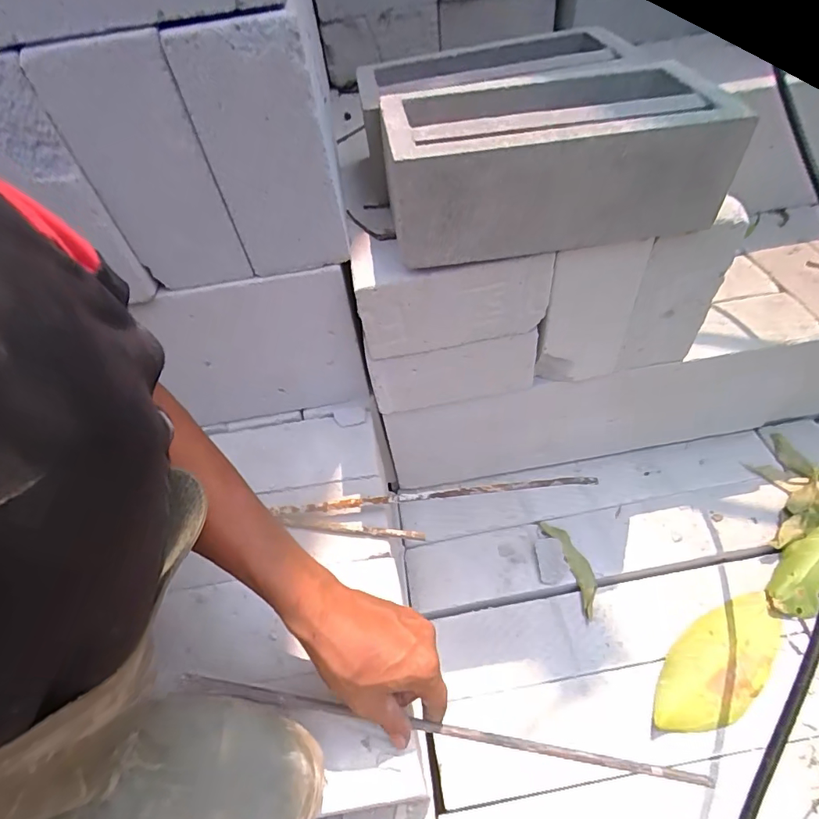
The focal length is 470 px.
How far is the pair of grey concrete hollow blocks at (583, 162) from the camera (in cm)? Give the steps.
Opposite edges: (375, 177), (758, 119)
Physical size ≈ 41.3 cm
Size in the image = sqrt((758 - 375)^2 + (177 - 119)^2) = 387 px
Distance from the camera = focal length * physical size / size in the image = 470 * 41.3 / 387 = 50.2 cm
